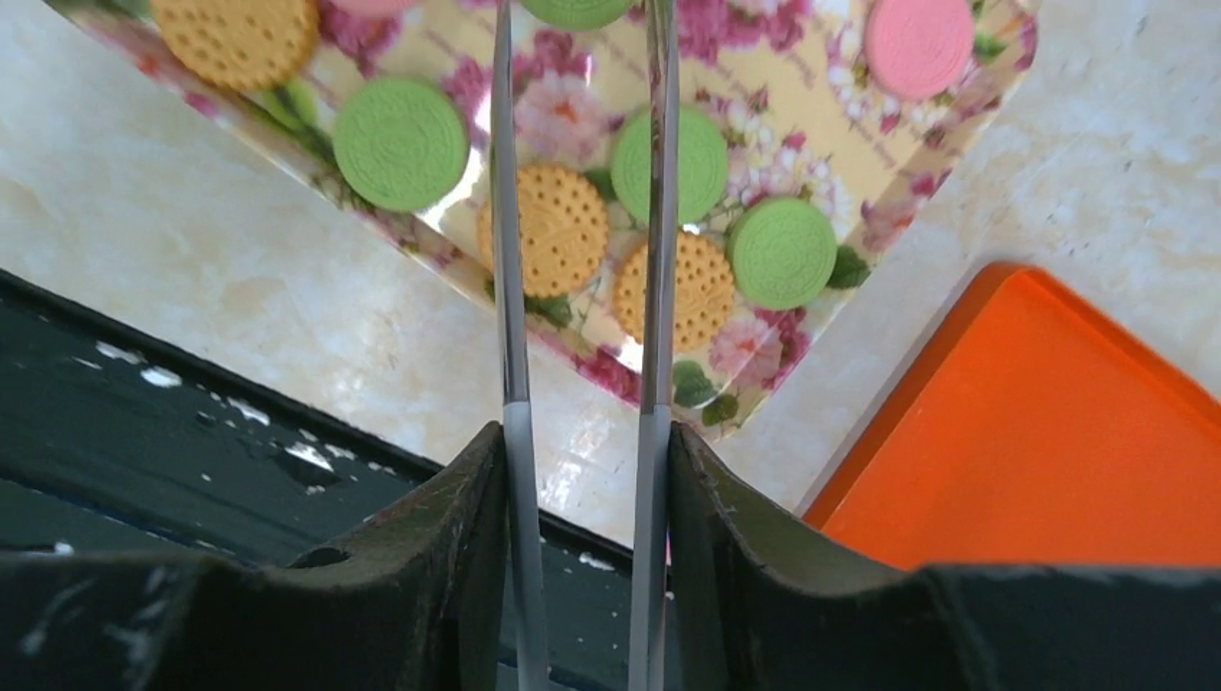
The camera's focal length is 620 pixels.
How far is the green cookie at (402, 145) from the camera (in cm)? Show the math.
Physical size ≈ 4.3 cm
Edges: (359, 92), (443, 196)
Apparent size = √((443 - 359)² + (196 - 92)²) = 134 px
Depth = focal length · physical size / apparent size = 620 · 4.3 / 134 = 19.9 cm
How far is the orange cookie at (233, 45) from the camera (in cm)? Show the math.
Physical size ≈ 4.4 cm
Edges: (167, 45), (314, 45)
Apparent size = 314 - 167 = 147 px
Depth = focal length · physical size / apparent size = 620 · 4.4 / 147 = 18.6 cm
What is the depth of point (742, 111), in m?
0.235
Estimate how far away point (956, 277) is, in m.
0.274
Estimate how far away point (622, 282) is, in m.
0.235
